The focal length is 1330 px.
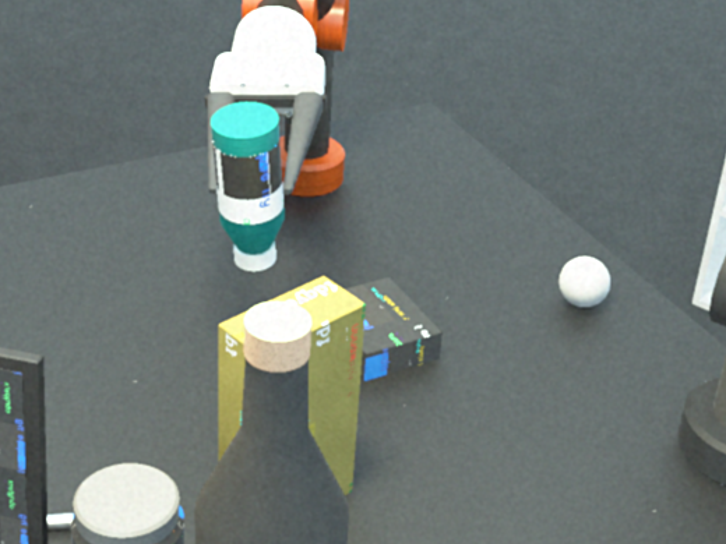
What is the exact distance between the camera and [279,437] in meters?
0.613

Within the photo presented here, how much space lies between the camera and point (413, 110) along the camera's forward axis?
1.436 m

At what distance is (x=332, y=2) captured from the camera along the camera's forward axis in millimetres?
1172

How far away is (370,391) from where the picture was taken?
1.036 metres

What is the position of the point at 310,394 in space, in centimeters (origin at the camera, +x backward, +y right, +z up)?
(-85.4, -3.3, -7.8)

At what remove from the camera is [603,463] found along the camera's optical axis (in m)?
0.983

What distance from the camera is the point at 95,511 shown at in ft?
2.493

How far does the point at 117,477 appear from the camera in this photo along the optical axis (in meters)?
0.784

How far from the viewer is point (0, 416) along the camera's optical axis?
2.425 feet

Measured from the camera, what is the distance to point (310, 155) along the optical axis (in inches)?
49.63
